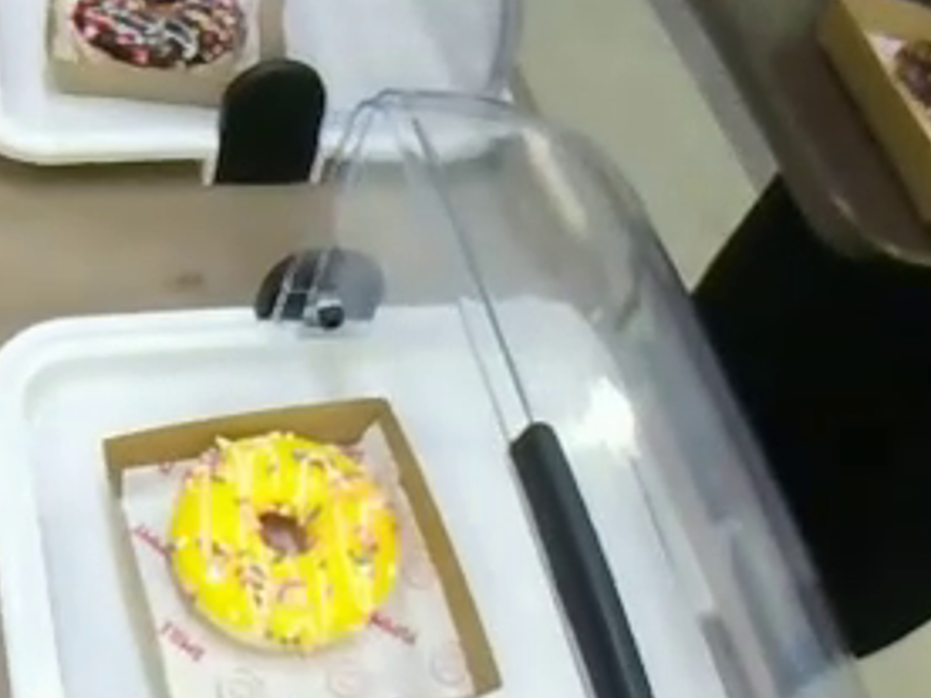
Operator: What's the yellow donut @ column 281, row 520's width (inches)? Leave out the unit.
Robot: 3.6
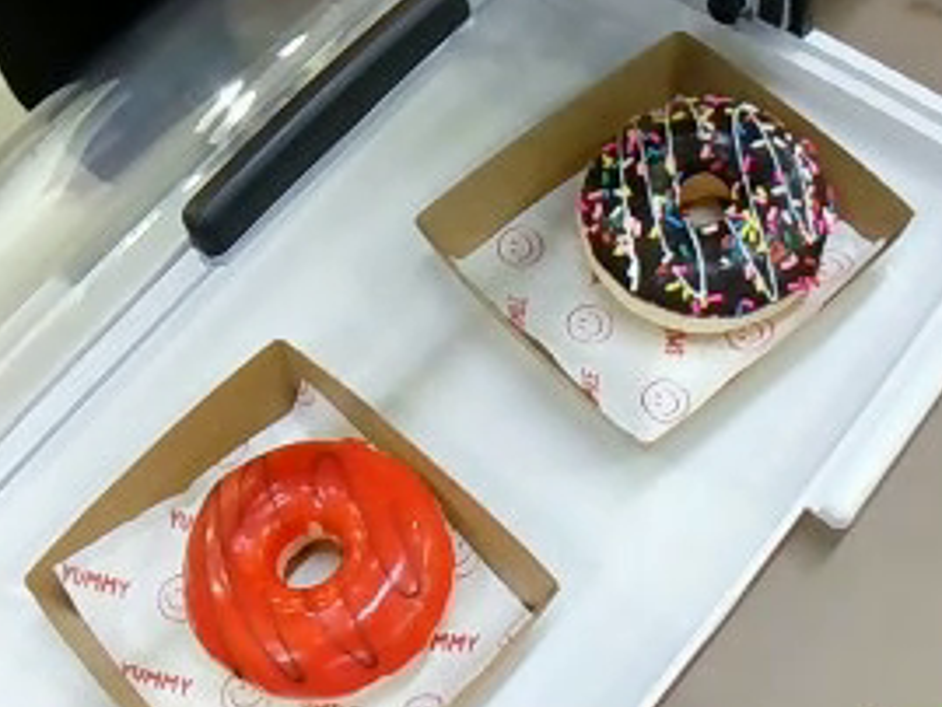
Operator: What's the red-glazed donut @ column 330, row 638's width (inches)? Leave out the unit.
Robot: 3.5
